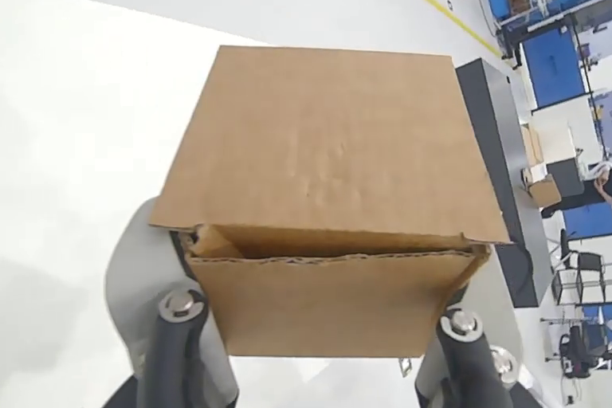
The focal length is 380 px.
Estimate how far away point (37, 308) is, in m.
0.367
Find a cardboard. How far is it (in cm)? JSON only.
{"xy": [327, 191], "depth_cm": 9.3}
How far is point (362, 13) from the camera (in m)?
2.546
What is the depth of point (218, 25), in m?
1.523
